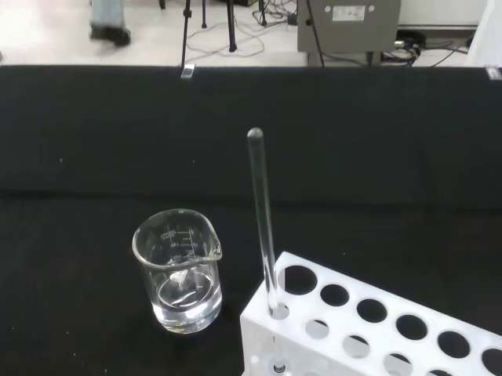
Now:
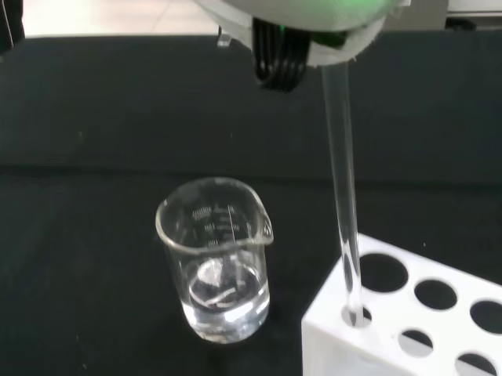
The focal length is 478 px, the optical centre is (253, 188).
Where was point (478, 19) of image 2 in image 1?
[428, 31]
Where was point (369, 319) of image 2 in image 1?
[287, 313]
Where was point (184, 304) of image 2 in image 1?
[154, 305]
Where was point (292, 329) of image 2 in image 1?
[237, 321]
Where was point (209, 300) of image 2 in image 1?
[174, 301]
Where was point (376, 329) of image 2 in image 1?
[290, 320]
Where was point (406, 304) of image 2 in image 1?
[313, 302]
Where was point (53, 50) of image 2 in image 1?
[31, 75]
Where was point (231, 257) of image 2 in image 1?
[191, 268]
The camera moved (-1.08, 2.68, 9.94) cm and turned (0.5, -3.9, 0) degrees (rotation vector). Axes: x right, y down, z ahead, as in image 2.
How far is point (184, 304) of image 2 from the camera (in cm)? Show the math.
Same point in image 1: (154, 305)
Lens distortion: small
With the camera's turn undone = (154, 305) rotated by (-0.5, 3.9, 0) degrees = (187, 308)
Parallax in y = 308 - 304 = 4 px, too small to triangulate
Depth by eye ≈ 33.0 cm
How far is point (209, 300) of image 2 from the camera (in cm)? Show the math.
Same point in image 1: (174, 301)
Lens distortion: small
With the camera's turn undone = (174, 301) rotated by (-0.5, 3.9, 0) degrees = (207, 304)
Parallax in y = 304 - 300 = 4 px, too small to triangulate
Depth by eye ≈ 32.0 cm
